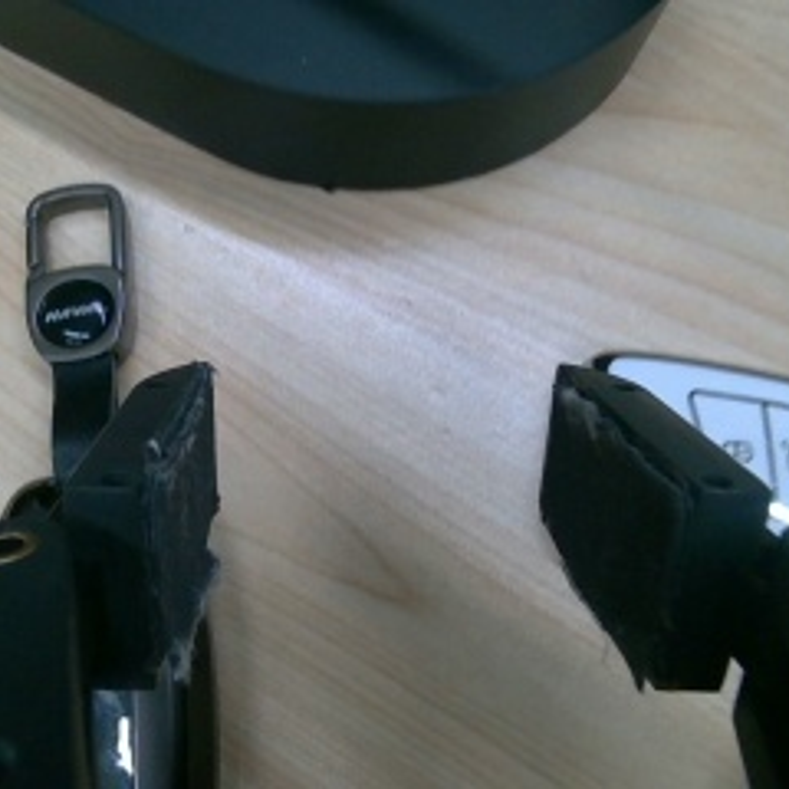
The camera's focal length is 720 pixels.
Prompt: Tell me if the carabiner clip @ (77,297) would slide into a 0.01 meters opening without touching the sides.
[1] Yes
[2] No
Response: [2] No

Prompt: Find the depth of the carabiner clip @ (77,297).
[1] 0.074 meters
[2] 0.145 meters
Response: [2] 0.145 meters

